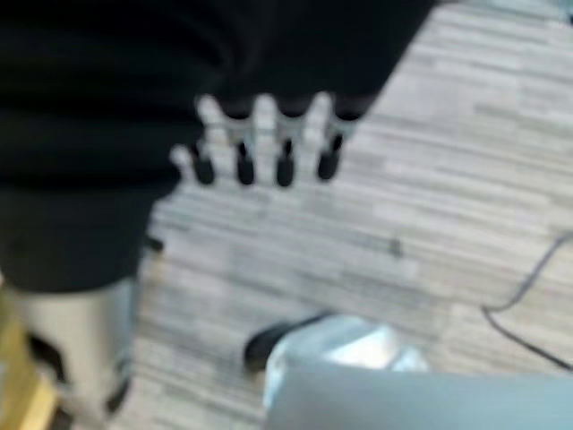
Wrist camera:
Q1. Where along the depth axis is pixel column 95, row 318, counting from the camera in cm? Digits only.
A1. 9.1

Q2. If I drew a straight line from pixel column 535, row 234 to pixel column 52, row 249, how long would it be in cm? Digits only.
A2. 80.6

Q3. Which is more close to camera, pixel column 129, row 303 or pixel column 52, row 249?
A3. pixel column 52, row 249

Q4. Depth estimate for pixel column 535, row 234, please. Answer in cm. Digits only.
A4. 59.8

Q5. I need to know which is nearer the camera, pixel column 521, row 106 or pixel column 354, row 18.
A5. pixel column 354, row 18

